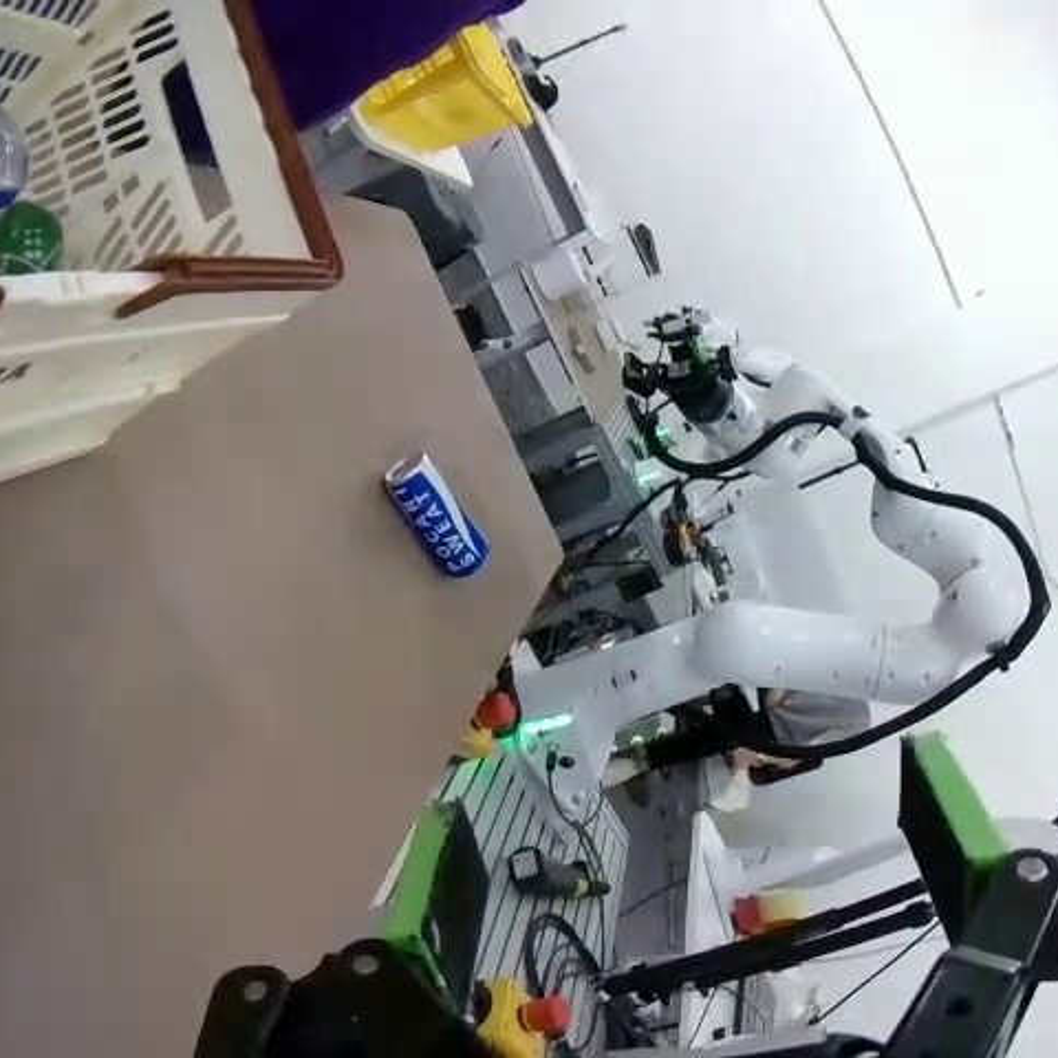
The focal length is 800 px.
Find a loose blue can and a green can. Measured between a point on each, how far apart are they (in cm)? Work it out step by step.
Loose blue can: at (433, 519), depth: about 78.0 cm
Green can: at (27, 236), depth: about 31.9 cm
Offset in the image plane: about 19.2 cm
Depth offset = 78.0 - 31.9 = 46.1 cm
Straight-line distance = sqrt(offset in the image plane^2 + depth offset^2) = sqrt(19.2^2 + 46.1^2) = 49.9 cm
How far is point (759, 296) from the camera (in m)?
4.30
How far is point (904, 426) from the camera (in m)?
4.37
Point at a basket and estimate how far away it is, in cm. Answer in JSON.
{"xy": [122, 333], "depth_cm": 24.8}
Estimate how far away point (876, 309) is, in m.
4.22
